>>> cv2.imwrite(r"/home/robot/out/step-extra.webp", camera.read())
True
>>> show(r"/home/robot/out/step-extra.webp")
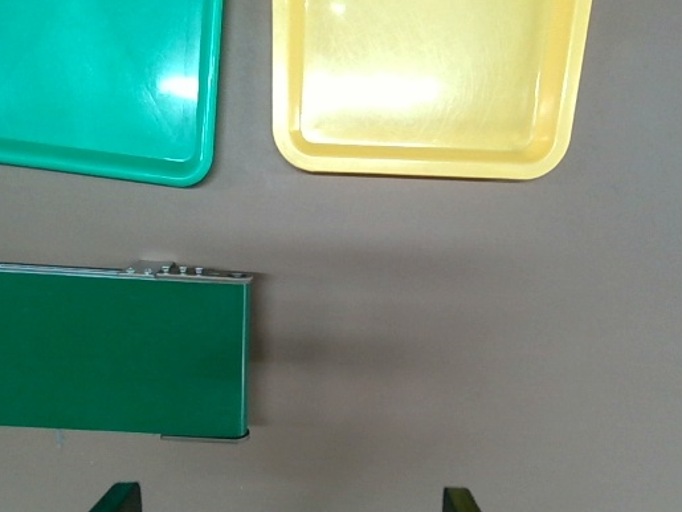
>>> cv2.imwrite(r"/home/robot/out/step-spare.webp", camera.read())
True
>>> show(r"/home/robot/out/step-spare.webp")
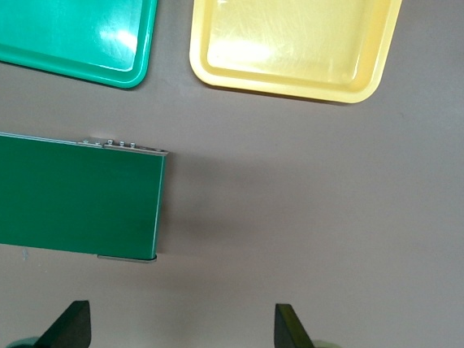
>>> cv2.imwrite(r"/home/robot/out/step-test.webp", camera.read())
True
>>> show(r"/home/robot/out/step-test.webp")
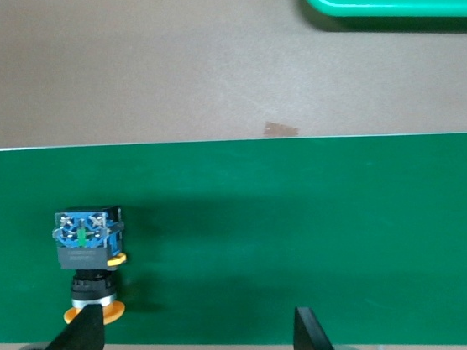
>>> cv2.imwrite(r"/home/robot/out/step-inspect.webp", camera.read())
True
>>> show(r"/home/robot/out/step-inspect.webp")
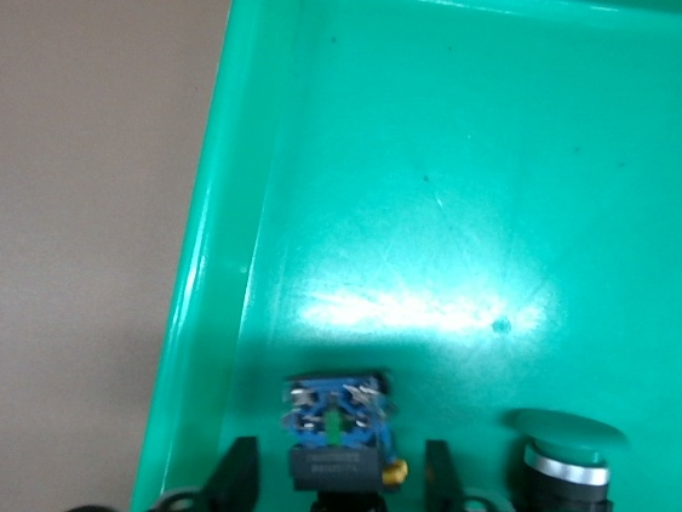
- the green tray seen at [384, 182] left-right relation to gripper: right
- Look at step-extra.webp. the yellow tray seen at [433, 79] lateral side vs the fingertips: right
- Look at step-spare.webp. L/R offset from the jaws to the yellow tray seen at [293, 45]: 0.136 meters right
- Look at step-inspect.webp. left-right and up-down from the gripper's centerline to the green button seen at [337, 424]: 0.002 meters left, 0.018 meters up
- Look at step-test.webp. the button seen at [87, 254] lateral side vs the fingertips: left
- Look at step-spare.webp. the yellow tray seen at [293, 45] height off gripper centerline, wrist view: 0.237 meters up
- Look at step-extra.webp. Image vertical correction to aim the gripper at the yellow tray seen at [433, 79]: up
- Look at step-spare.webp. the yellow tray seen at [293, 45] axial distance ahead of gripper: 0.299 meters
